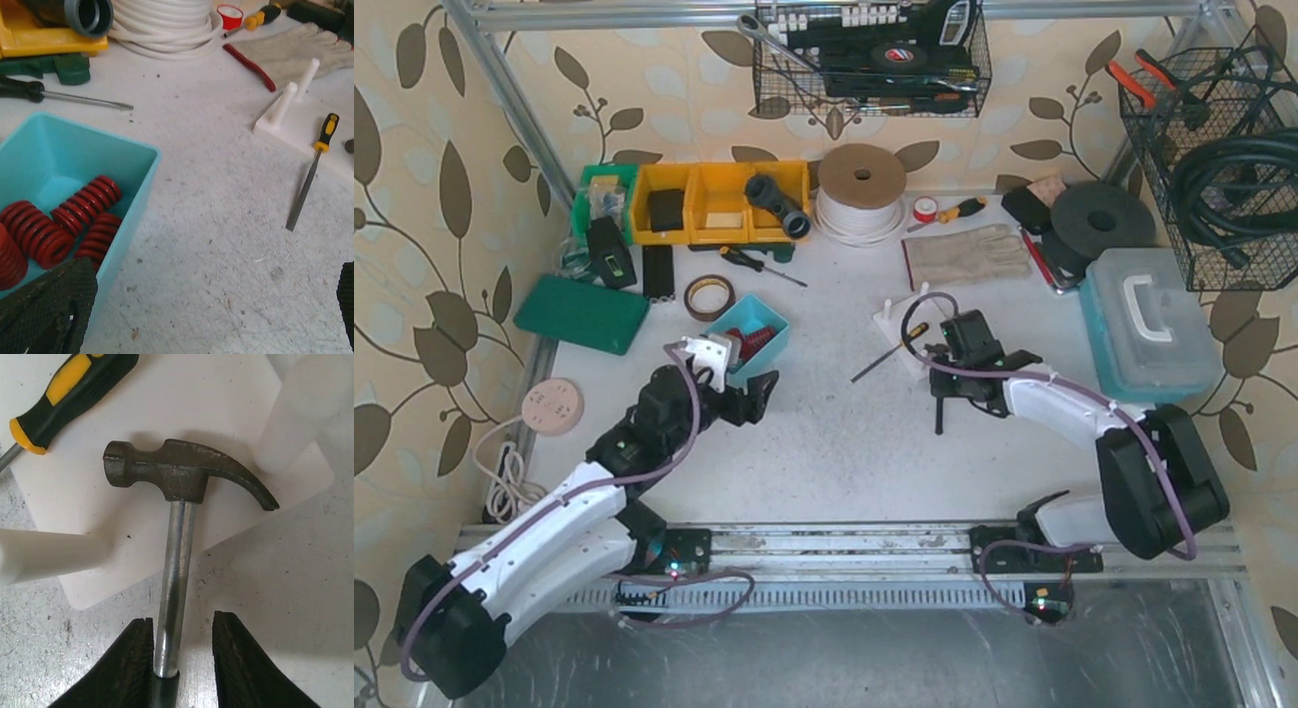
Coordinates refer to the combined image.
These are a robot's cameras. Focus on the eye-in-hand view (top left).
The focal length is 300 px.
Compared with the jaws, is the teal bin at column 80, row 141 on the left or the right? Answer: Left, judging by the image.
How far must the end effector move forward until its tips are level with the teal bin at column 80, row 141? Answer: About 16.4 cm along the axis.
